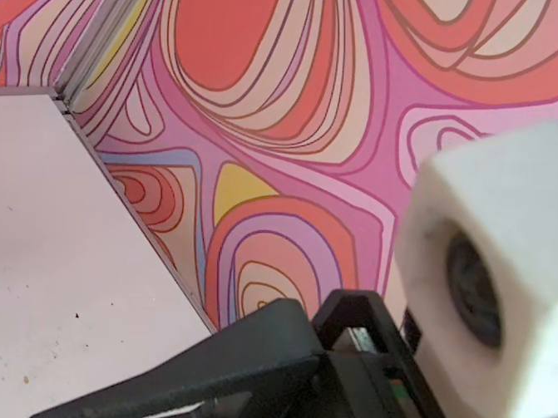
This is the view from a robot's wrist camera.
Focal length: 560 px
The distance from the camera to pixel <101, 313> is 676 mm.
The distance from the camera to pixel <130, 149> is 919 mm.
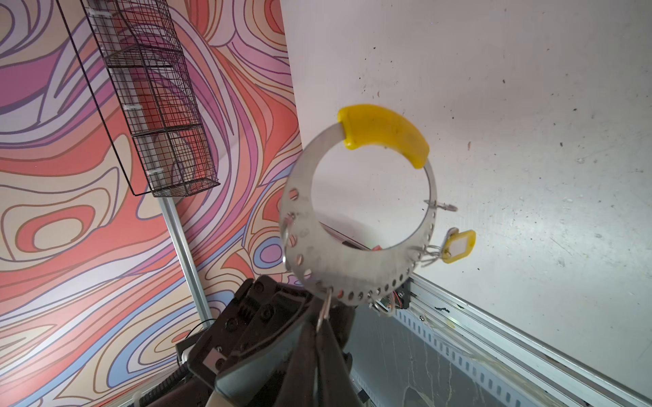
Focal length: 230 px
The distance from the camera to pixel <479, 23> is 244 mm.
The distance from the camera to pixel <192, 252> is 613 mm.
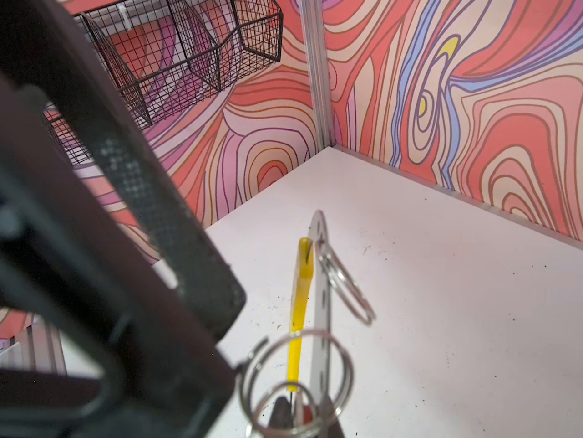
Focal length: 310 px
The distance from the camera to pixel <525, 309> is 412 mm.
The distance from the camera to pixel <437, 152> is 632 mm.
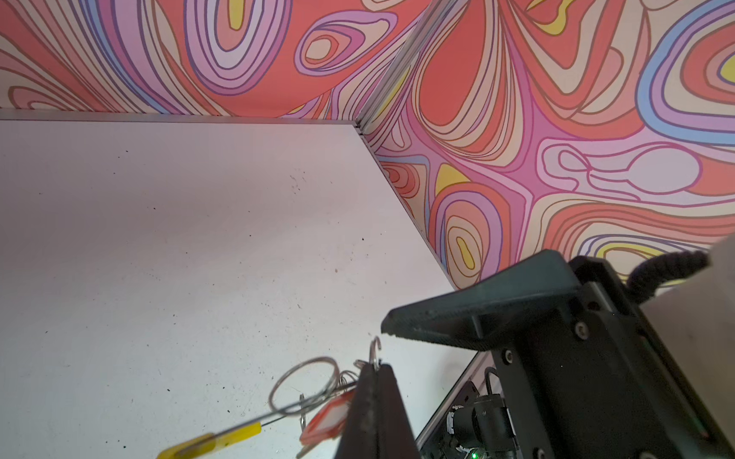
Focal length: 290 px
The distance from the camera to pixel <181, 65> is 531 mm.
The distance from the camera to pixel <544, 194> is 646 mm.
